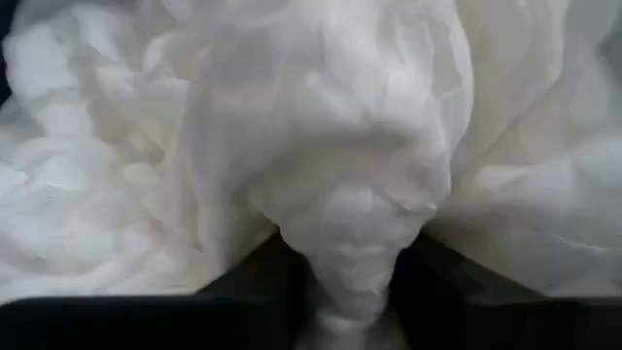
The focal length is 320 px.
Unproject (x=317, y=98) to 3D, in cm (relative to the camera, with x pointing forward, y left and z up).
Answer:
(6.6, 0.0, 1.6)

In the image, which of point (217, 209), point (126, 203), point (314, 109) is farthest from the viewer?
point (126, 203)

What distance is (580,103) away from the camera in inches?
3.70

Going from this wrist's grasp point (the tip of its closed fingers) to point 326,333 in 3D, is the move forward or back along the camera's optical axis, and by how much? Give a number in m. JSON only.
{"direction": "back", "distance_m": 0.033}

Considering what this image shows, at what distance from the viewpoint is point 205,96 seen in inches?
3.29

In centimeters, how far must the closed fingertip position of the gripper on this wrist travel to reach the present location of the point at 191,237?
5.7

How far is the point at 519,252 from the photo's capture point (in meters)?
0.09

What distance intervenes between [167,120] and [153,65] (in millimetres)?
27

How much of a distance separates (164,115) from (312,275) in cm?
9.8

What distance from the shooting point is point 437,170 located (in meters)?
0.07

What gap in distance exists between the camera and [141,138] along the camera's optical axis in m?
0.14

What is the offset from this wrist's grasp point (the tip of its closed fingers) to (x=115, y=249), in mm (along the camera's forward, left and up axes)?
(8, 86, -9)

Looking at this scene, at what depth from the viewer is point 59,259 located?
0.12 m

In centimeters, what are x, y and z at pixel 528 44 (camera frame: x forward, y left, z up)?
(9.3, -6.4, 3.9)

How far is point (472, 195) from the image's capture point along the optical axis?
8.4cm

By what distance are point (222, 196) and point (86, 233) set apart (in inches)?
2.81

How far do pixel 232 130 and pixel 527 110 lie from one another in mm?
87

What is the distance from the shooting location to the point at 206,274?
0.348 feet

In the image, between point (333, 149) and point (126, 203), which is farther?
point (126, 203)

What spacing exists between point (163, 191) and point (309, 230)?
0.08 metres

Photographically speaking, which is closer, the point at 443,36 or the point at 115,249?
the point at 443,36

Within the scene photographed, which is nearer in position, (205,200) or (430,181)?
(430,181)

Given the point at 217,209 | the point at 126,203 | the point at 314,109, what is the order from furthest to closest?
1. the point at 126,203
2. the point at 217,209
3. the point at 314,109

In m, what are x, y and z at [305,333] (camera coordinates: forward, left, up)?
(0.078, 0.002, -0.039)

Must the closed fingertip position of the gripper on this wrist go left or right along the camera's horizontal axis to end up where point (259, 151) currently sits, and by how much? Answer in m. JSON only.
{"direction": "left", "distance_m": 0.023}

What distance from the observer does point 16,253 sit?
113mm

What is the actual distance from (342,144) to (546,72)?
0.07 meters
